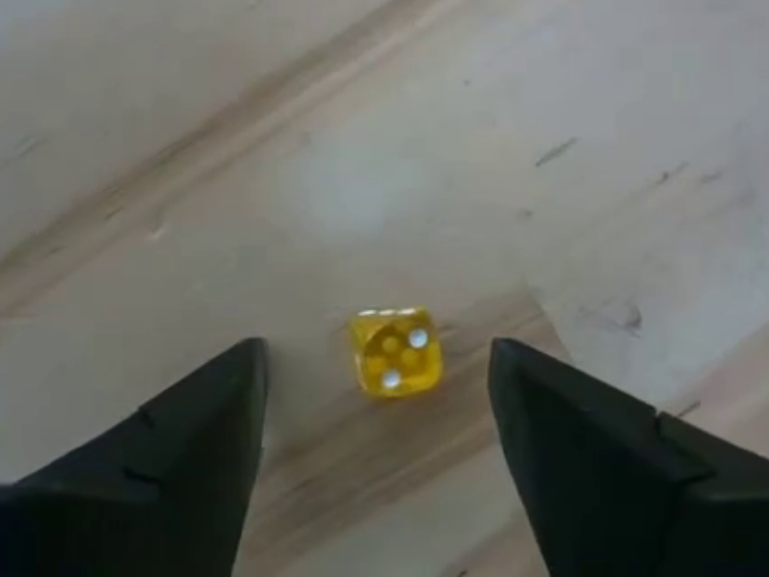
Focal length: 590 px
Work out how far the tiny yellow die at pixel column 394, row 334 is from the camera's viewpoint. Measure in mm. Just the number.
106
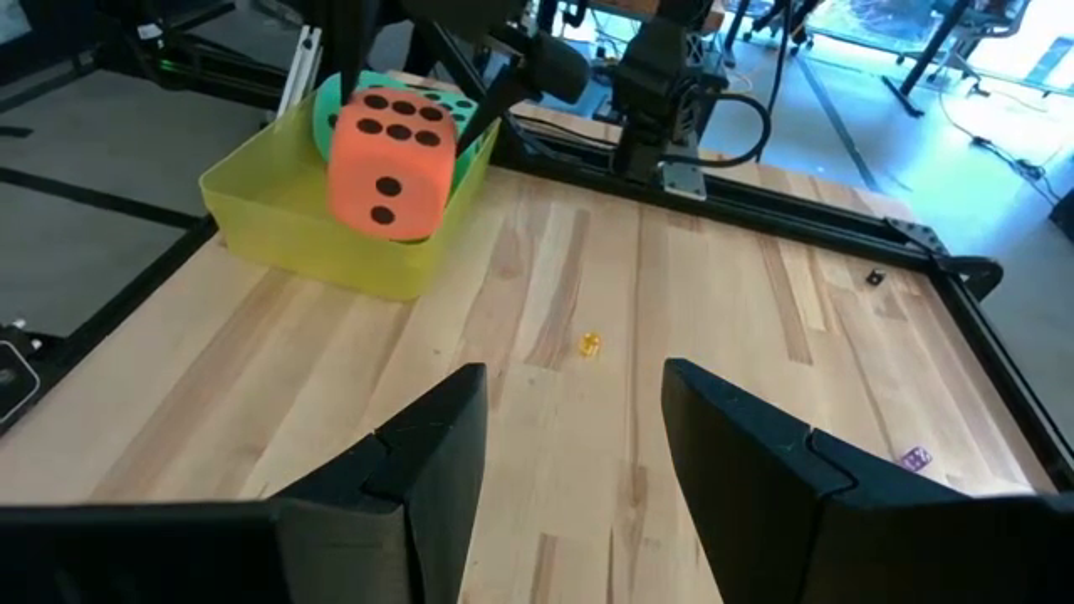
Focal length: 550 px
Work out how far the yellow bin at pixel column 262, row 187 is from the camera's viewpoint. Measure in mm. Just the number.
492
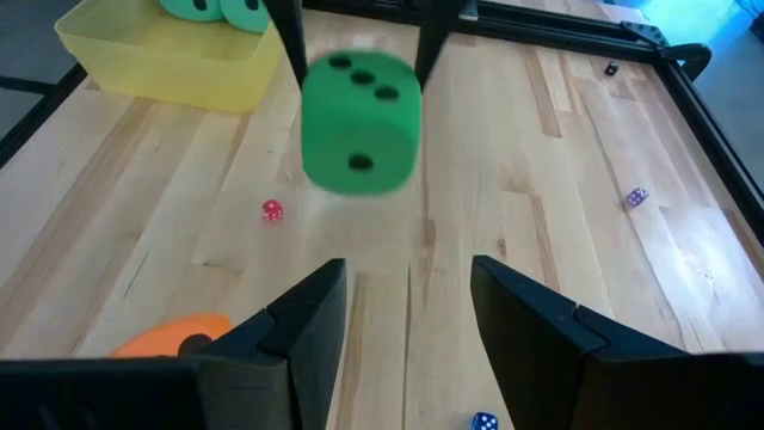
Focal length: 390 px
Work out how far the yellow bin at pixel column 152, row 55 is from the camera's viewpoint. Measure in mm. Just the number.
353
